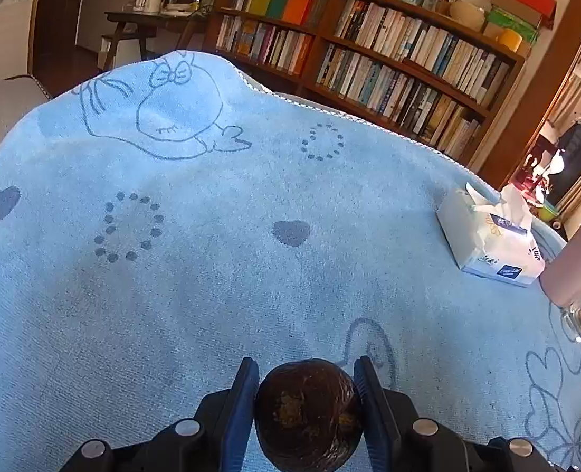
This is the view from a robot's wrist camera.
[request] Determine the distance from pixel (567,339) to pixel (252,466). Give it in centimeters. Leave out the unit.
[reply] 38.4
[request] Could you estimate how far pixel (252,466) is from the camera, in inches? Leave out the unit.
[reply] 5.1
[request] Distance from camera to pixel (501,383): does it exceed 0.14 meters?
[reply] Yes
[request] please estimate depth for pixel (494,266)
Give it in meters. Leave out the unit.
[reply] 0.288
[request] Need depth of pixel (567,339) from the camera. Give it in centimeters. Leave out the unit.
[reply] 27.3
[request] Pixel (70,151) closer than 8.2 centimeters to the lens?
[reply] No
